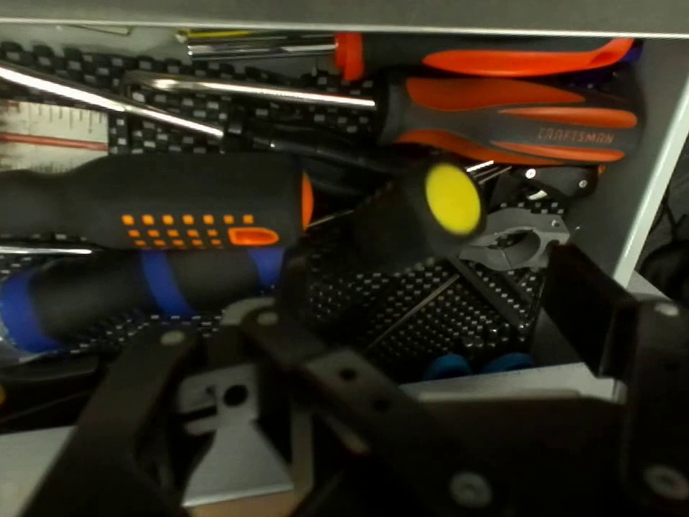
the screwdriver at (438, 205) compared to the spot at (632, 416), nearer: the spot at (632, 416)
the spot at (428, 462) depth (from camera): 7.2 centimetres
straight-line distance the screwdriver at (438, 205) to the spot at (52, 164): 14.0 centimetres
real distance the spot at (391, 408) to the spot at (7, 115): 17.2 centimetres
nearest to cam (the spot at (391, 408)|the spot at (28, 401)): the spot at (391, 408)
